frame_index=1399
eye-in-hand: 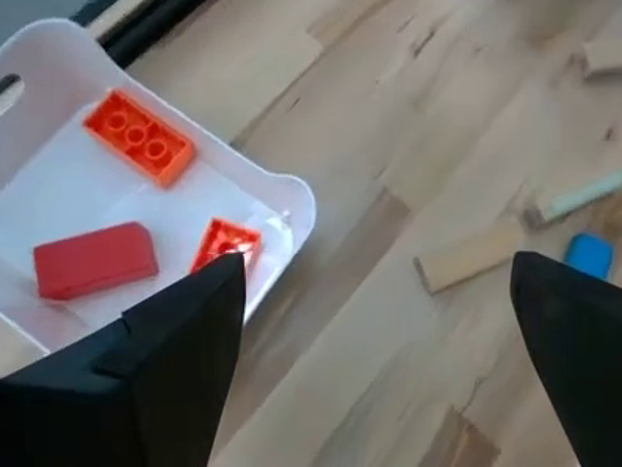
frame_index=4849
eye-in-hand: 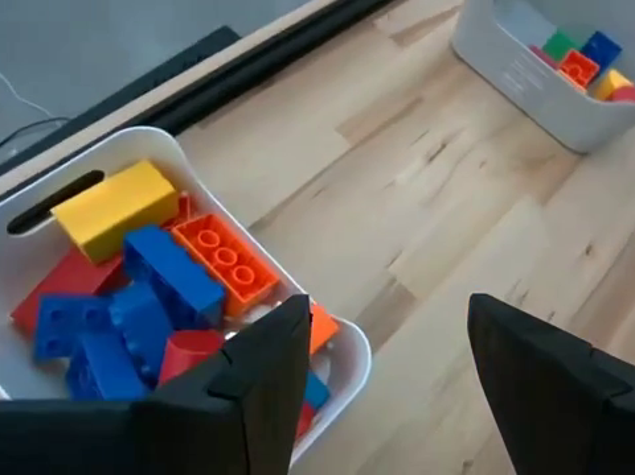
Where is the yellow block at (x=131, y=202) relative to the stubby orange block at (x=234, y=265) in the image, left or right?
left
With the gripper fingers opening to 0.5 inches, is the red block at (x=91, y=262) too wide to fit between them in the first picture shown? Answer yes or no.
yes
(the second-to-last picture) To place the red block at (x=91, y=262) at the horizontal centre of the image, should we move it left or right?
right
